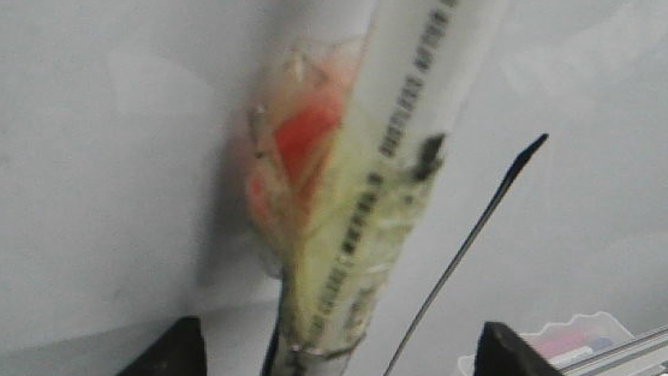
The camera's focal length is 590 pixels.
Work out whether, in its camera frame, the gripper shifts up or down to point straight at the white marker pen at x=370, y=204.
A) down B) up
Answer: B)
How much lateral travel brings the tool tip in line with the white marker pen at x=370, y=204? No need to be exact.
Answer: right 4 mm
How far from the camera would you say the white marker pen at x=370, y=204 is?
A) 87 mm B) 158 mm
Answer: A)
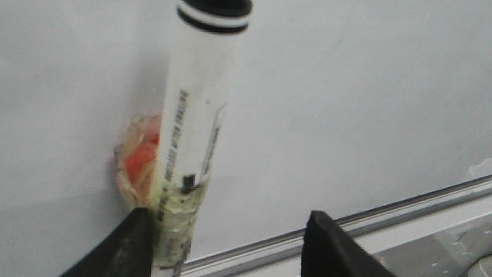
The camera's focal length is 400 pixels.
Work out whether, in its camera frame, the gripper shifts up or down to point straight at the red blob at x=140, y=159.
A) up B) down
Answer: A)
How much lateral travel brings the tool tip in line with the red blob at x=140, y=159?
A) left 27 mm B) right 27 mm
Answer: A)
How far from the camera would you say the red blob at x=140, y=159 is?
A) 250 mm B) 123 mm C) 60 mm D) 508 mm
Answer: B)
